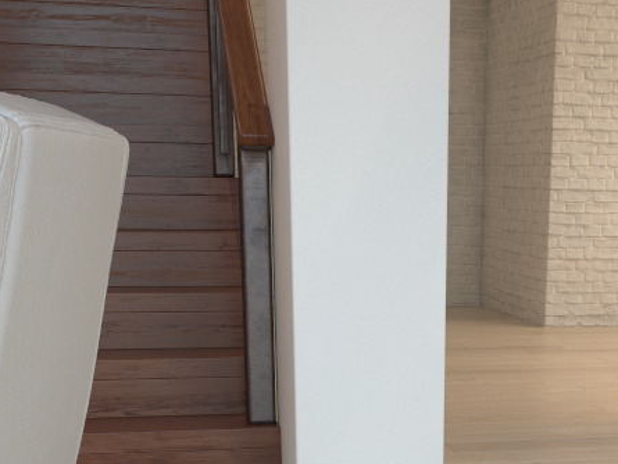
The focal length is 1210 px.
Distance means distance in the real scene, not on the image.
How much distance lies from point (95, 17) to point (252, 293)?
7.30ft

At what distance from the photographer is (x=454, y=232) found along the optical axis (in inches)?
378

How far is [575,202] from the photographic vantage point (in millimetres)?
8118

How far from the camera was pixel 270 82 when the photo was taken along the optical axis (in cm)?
390

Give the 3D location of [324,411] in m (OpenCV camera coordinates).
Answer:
(0.04, 0.51, 3.55)

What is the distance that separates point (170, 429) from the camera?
12.6ft

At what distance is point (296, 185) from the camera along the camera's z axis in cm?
352

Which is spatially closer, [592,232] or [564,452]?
[564,452]

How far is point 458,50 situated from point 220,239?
5.34 meters

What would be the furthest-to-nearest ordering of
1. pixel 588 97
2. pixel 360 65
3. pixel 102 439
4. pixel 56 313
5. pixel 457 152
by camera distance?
pixel 457 152 → pixel 588 97 → pixel 102 439 → pixel 360 65 → pixel 56 313

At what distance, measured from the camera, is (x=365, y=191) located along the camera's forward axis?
140 inches

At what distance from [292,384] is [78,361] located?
2.06 m

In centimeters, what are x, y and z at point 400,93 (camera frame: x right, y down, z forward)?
(26, -37, 355)

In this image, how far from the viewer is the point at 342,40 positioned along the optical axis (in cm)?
352

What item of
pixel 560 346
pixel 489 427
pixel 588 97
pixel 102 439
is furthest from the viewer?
pixel 588 97

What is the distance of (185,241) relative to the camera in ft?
15.0

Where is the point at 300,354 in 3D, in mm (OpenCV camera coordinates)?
(-28, 344, 3536)

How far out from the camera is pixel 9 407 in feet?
4.42

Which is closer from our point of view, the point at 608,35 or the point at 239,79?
the point at 239,79

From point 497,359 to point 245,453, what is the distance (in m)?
3.00

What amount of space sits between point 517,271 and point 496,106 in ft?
4.23

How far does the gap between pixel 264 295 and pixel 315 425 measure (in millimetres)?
535

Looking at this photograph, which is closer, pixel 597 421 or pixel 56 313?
pixel 56 313
